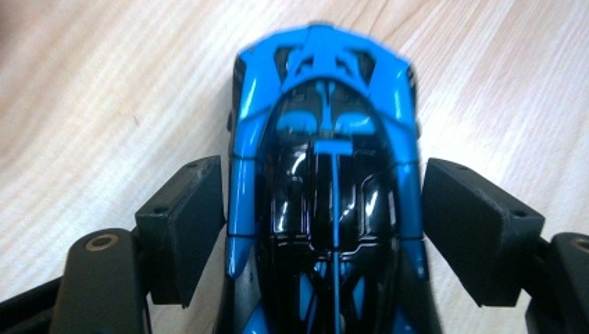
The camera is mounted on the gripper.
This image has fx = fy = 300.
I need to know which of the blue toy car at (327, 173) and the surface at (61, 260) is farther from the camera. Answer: The surface at (61, 260)
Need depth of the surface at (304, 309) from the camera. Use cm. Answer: ~7.2 cm
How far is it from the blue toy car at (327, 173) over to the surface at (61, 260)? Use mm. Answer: ~104 mm
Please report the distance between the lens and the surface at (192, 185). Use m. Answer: ~0.076 m
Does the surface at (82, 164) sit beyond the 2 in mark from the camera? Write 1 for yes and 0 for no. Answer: 1
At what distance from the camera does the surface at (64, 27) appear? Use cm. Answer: ~13.7 cm
